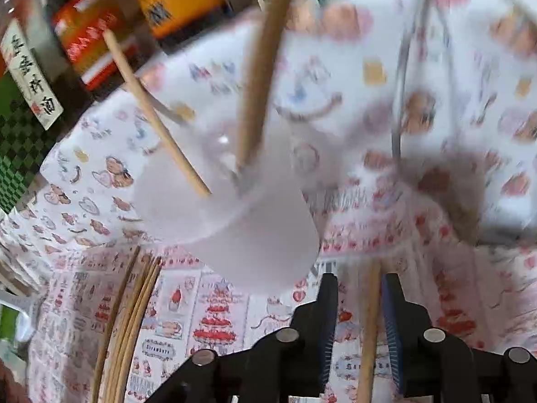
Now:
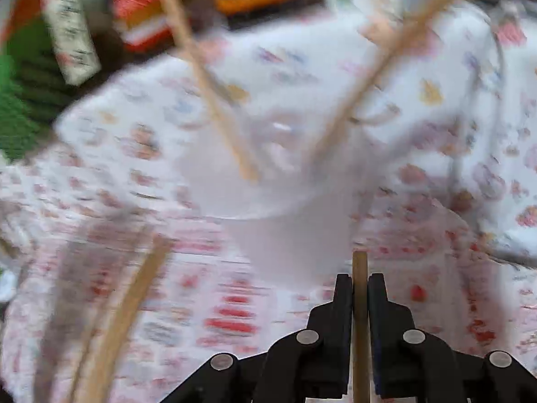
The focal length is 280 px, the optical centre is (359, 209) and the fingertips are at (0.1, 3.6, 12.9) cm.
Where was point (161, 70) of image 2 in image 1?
[115, 104]
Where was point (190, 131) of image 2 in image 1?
[149, 156]
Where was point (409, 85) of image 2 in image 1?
[348, 69]
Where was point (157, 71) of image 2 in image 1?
[112, 106]
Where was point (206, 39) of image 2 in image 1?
[147, 67]
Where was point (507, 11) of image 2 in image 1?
out of view
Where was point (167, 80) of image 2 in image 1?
[121, 113]
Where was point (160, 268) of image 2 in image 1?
[154, 286]
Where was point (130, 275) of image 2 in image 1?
[127, 297]
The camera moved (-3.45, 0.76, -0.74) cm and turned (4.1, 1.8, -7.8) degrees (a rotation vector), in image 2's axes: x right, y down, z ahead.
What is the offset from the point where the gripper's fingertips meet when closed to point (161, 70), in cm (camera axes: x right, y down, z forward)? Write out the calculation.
Match in image 1: (115, 104)
Lens distortion: too large to triangulate
Estimated depth ≈ 14.9 cm
Right of the camera ≈ -14.6 cm
Down from the camera ≈ -10.3 cm
Offset = (right, down, depth) - fingertips = (-14.6, -10.3, 14.9) - (0.1, 3.6, 12.9) = (-14.7, -13.9, 2.0) cm
Would the fingertips close on that exact spot? no
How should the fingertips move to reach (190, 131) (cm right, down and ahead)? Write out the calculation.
Match in image 1: (149, 156)
Lens distortion: too large to triangulate
Estimated depth ≈ 19.0 cm
Right of the camera ≈ -13.6 cm
Down from the camera ≈ -6.3 cm
Offset = (right, down, depth) - fingertips = (-13.6, -6.3, 19.0) - (0.1, 3.6, 12.9) = (-13.7, -9.9, 6.1) cm
Would the fingertips close on that exact spot? no
